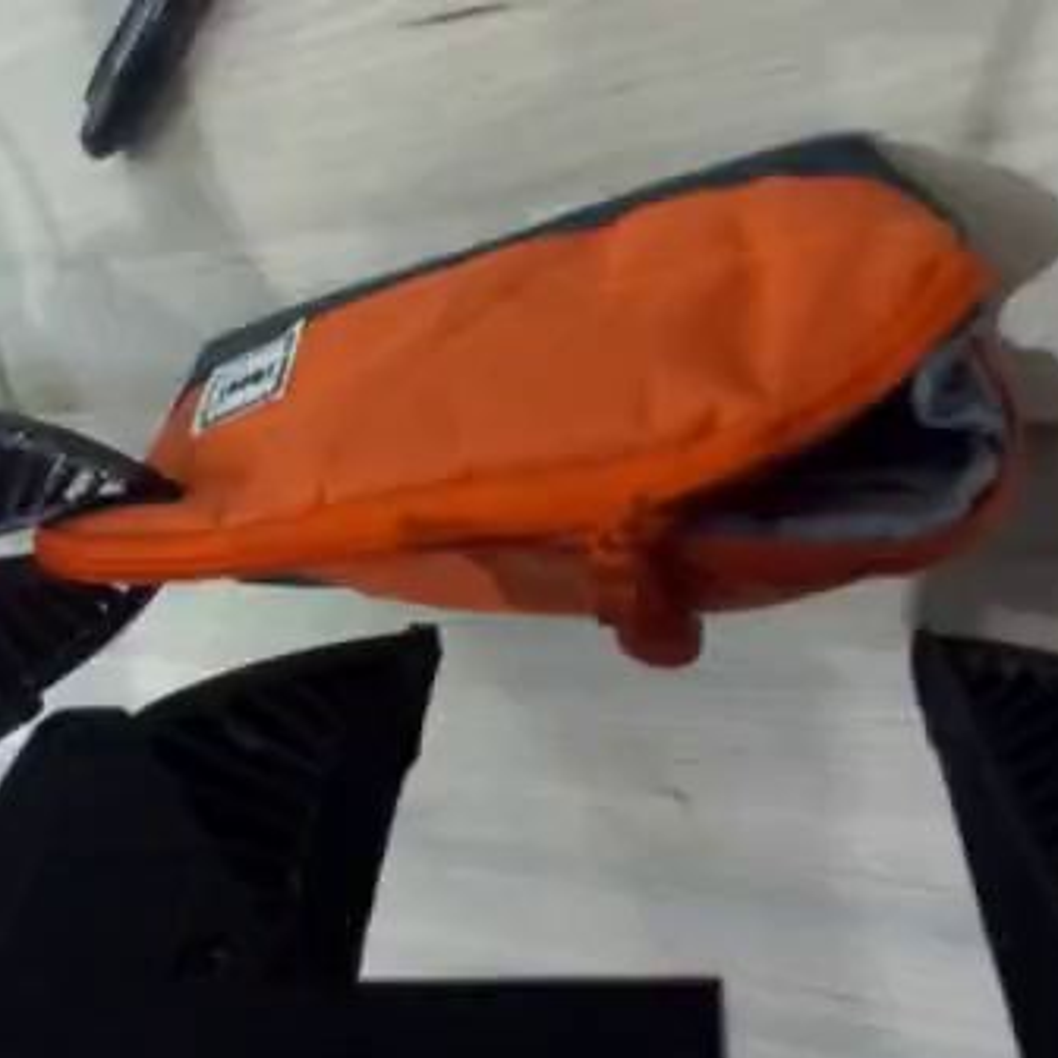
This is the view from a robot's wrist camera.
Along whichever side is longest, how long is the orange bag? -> Approx. 15.2 centimetres
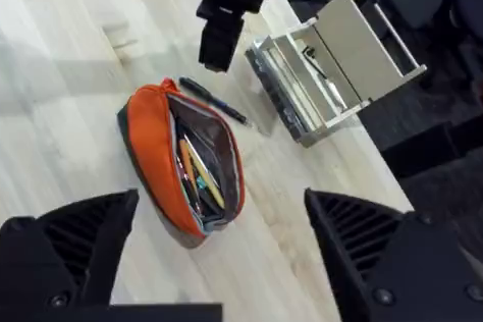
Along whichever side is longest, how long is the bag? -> Approx. 21.8 centimetres
